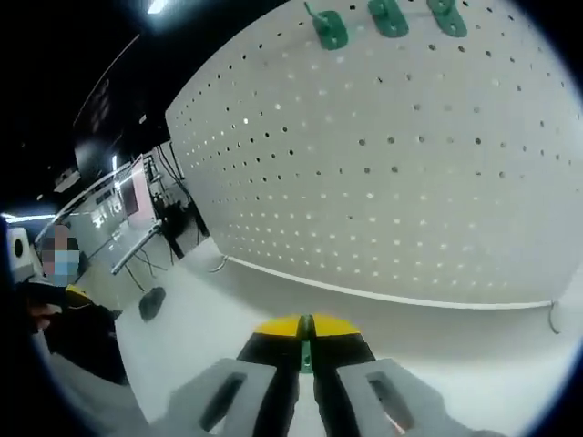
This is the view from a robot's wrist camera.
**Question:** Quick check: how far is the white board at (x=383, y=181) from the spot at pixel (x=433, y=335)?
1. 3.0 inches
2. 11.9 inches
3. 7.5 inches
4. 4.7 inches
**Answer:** 3.

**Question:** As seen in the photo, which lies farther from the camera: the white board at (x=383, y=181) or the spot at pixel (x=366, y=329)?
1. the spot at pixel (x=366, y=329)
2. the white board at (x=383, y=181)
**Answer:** 1.

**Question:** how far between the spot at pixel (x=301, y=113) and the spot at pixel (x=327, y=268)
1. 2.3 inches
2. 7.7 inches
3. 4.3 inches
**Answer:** 2.

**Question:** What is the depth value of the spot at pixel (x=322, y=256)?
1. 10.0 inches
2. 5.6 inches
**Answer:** 1.

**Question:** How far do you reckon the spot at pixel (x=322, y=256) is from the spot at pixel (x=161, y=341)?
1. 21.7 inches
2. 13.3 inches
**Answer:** 2.

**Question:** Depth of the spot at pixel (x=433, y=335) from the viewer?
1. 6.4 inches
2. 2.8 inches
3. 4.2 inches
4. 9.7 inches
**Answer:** 1.

